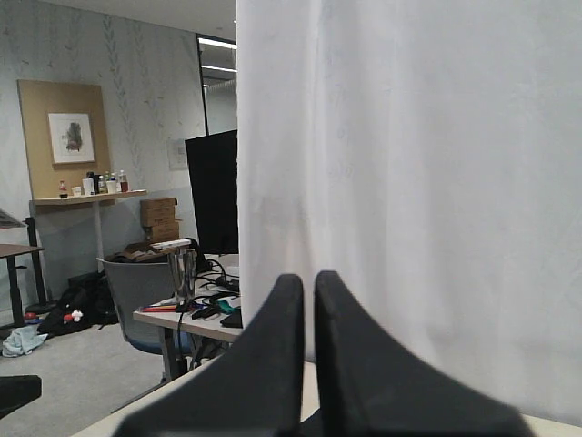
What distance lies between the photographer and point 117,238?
17.681 ft

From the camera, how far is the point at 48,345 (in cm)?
387.7

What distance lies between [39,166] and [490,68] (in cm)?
518.0

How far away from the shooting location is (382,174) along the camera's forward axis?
859mm

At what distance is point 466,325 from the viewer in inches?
31.07

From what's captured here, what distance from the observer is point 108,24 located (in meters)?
5.578

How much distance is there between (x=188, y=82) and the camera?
250.88 inches

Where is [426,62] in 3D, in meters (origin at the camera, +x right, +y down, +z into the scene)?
(0.238, -0.243, 0.790)

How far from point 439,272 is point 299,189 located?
1.054 ft

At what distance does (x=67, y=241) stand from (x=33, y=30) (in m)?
2.340

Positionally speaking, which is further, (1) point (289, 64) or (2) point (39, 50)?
(2) point (39, 50)

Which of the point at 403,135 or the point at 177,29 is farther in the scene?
the point at 177,29

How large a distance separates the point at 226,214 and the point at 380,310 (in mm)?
733

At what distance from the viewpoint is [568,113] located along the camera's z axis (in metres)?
0.667

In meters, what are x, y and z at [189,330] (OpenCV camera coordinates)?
(-0.310, 0.399, 1.386)

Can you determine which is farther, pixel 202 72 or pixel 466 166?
pixel 202 72

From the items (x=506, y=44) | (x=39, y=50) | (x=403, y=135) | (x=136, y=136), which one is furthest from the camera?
(x=136, y=136)

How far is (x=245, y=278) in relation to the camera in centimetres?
108.7

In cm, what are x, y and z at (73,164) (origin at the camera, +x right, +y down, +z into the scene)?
(-248.5, -42.4, 517.2)

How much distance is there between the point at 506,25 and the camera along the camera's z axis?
0.710 m

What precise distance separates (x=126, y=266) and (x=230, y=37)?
5.374 metres

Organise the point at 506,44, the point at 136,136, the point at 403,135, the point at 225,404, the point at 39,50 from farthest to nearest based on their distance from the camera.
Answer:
1. the point at 136,136
2. the point at 39,50
3. the point at 403,135
4. the point at 506,44
5. the point at 225,404

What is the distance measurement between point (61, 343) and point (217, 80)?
425.0cm
